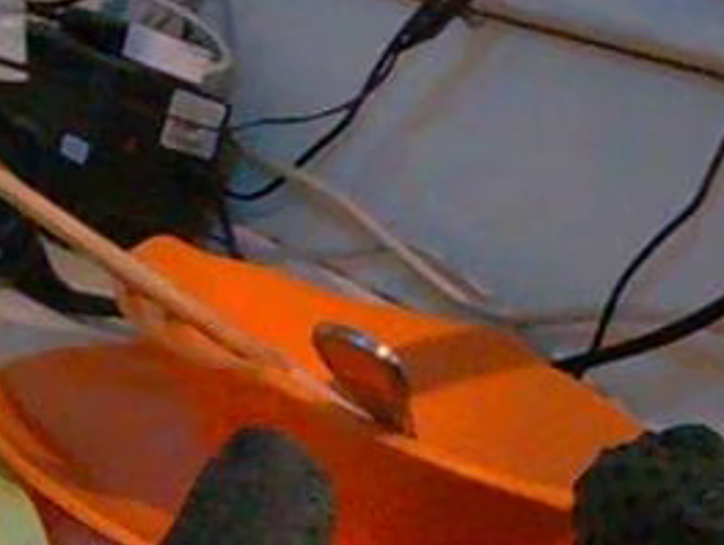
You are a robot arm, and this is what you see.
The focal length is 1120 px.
Who's closer to the camera, the point at (37, 447) or the point at (163, 166)? Reply in plain English.
The nearer one is the point at (37, 447).
need distance the point at (513, 26) to the point at (86, 127)
Reply in plain English.
Around 24.6 centimeters, point to point.
For the log: distance between the point at (37, 447) and the point at (163, 166)? Reply in plain English.
Estimated: 38.4 centimeters.
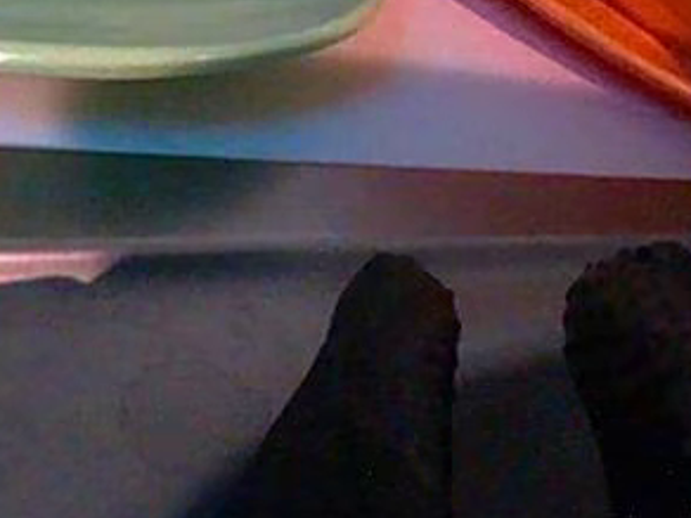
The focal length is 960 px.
Who's closer to the camera, the point at (550, 20) or the point at (181, 315)? Reply in plain English.
The nearer one is the point at (181, 315).
need distance the point at (550, 20) to the point at (181, 315)
Reply in plain English.
Around 14.5 centimeters, point to point.
For the log: distance between the point at (379, 504) and the point at (48, 228)? Reply in plain English.
Estimated: 6.3 centimeters.
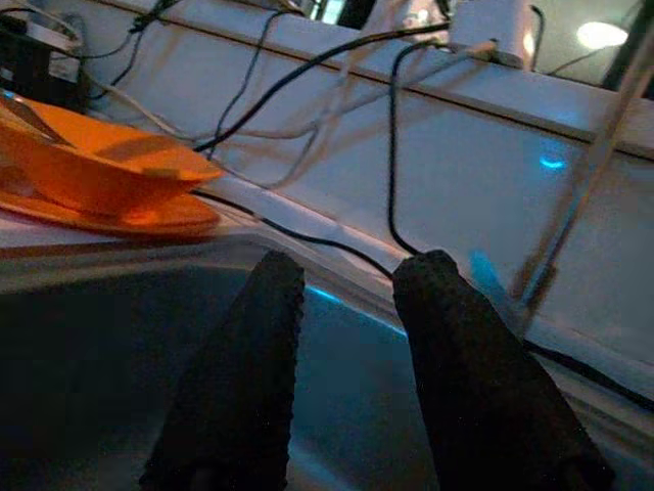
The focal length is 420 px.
Who's closer to the camera, the point at (563, 342) or the point at (470, 354)? Reply in plain English.
The nearer one is the point at (470, 354).
need distance the point at (11, 272) to the point at (472, 323)
Reply in plain English.
Around 25.3 centimeters, point to point.
For the log: distance between the point at (470, 354) and the point at (366, 270)? Reply in plain English.
Estimated: 38.4 centimeters.
